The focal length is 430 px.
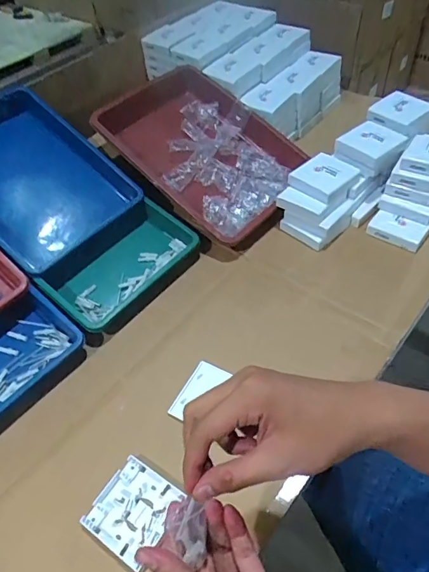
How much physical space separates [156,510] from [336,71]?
0.841 metres

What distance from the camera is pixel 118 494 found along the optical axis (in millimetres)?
492

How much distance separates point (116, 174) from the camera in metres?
0.747

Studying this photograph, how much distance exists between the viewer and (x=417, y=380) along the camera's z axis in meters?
1.364

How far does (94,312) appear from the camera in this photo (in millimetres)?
657

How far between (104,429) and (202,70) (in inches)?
25.66

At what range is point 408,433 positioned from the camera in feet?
1.002

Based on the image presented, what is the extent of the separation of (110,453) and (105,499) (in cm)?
6.1

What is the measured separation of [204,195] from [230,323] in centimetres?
25.6

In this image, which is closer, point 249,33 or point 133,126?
point 133,126

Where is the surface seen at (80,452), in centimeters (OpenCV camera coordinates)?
(-16.8, 20.9, 54.2)

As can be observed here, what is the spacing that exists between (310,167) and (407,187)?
161 millimetres

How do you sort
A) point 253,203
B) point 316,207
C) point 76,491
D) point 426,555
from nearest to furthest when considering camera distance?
point 426,555 < point 76,491 < point 316,207 < point 253,203

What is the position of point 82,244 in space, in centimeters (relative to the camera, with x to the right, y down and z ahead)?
(-22.4, -7.1, 73.5)

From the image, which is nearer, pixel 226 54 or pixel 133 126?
pixel 133 126

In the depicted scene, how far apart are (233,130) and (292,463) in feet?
2.208

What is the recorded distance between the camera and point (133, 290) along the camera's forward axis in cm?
67.7

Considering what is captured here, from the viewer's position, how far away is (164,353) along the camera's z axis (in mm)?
621

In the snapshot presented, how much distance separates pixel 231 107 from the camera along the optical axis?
817mm

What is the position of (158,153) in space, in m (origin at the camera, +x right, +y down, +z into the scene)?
(-0.101, -0.237, 0.775)

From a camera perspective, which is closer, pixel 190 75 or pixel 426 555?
pixel 426 555

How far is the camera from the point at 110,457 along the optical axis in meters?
0.536

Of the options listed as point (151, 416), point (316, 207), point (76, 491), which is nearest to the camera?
point (76, 491)
